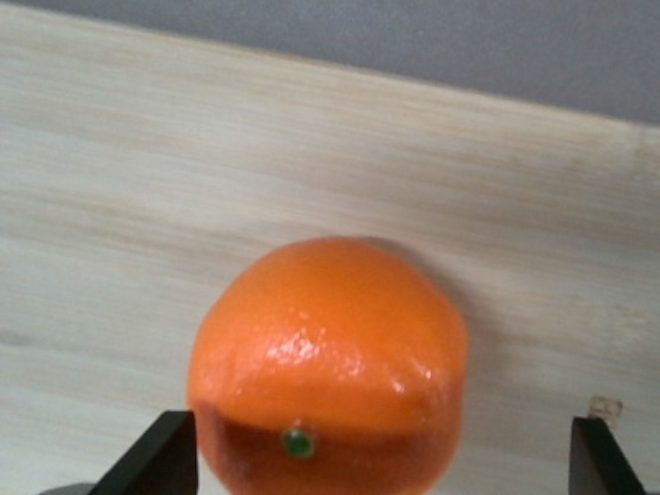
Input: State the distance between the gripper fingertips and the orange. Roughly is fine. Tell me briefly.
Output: The distance from the fingertips to the orange is 34 mm.
